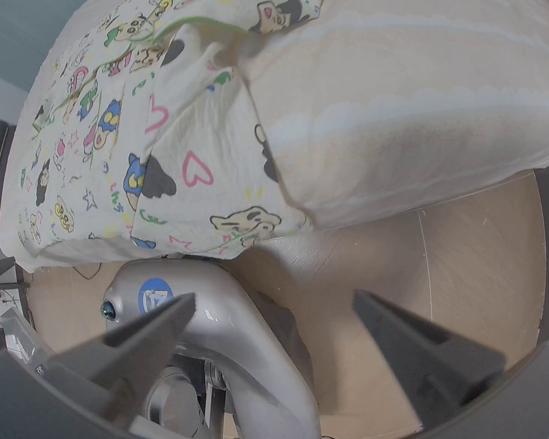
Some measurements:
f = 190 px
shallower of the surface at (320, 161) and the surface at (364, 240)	the surface at (320, 161)
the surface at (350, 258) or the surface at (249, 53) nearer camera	the surface at (249, 53)
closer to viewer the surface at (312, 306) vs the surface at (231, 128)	the surface at (231, 128)
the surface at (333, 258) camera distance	50 centimetres
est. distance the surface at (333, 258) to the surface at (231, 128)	47 centimetres
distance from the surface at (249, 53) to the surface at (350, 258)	50 centimetres
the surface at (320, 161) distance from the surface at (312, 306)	49 centimetres
